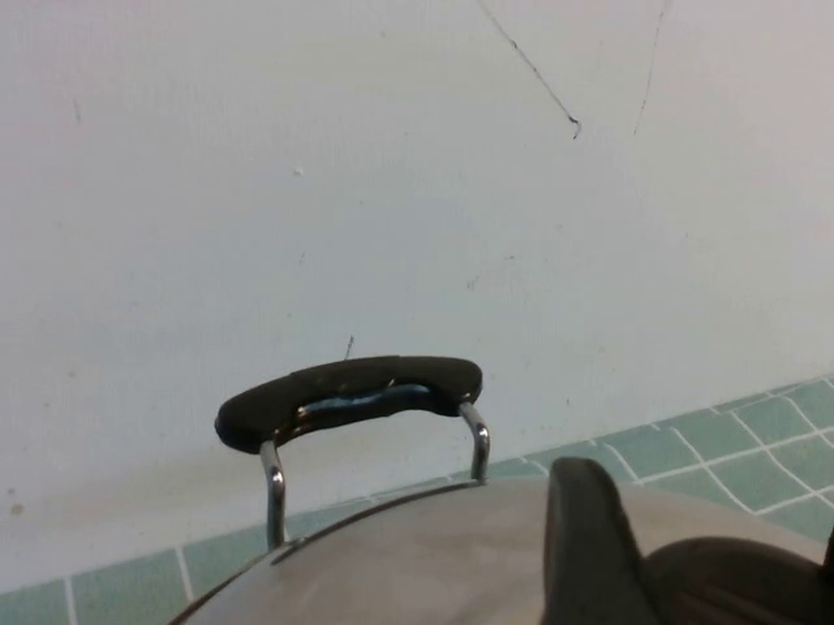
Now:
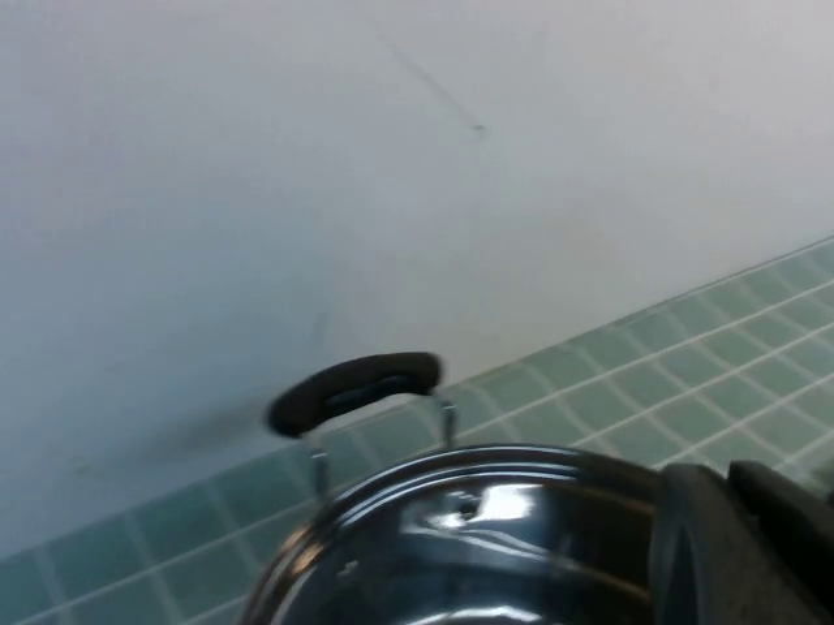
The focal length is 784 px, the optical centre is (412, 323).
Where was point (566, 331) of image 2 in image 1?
[654, 406]
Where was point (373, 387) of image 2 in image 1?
[379, 395]
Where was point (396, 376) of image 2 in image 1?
[415, 385]
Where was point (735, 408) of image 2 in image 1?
out of view
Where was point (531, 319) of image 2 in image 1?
[611, 385]
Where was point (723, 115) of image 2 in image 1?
out of view
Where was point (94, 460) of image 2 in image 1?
[52, 504]
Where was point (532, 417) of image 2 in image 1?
hidden
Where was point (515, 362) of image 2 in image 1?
[590, 440]
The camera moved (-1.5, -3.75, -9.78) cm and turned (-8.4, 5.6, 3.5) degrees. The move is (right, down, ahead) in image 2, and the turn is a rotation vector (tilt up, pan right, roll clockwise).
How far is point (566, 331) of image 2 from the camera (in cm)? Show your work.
Same point in image 1: (654, 406)
Lens distortion: small
Corrected for the turn = (654, 406) rotated by (8.4, -5.6, -3.5) degrees = (573, 278)
Shift in y = 278 - 331 = -53 px
Pixels from centre = 278 - 323 = -45 px
Depth = (focal length · move down - pixels from centre · move ahead) / shift = (784 · (-3.75) - (-45) · (-9.78)) / (-53) = (-2940 - 440.1) / (-53) = -3380.1 / (-53) = 63.8 cm
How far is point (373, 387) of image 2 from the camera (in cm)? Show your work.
Same point in image 1: (379, 395)
Lens distortion: small
Corrected for the turn = (379, 395) rotated by (8.4, -5.6, -3.5) degrees = (303, 284)
Shift in y = 284 - 387 = -103 px
Pixels from centre = 284 - 323 = -39 px
Depth = (focal length · move down - pixels from centre · move ahead) / shift = (784 · (-3.75) - (-39) · (-9.78)) / (-103) = (-2940 - 381.42) / (-103) = -3321.42 / (-103) = 32.2 cm
